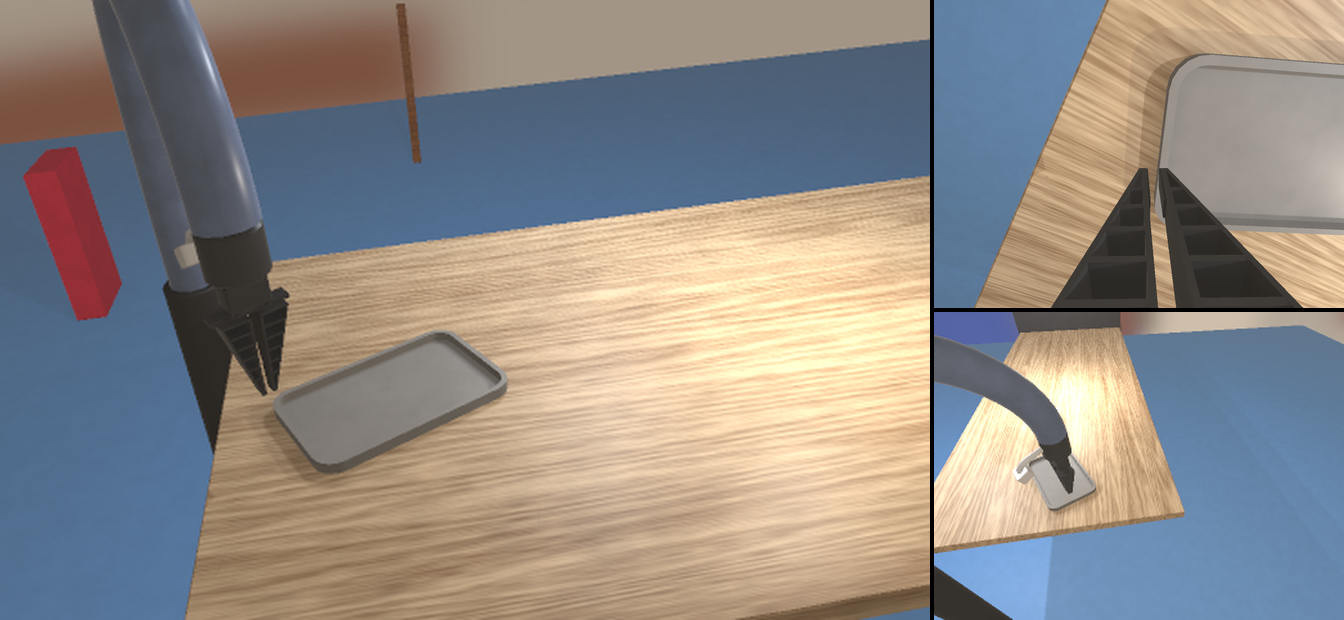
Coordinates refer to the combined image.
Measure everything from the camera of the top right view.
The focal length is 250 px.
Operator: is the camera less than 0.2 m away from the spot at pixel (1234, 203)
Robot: No.
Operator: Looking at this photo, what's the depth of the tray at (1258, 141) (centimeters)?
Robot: ~21.7 cm.
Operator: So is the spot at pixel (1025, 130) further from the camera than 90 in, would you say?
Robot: No.
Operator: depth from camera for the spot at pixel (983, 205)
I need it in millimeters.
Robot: ~1376 mm.
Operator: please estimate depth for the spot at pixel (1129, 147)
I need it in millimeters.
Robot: ~221 mm.
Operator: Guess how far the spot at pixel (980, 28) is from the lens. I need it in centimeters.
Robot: ~99.5 cm.
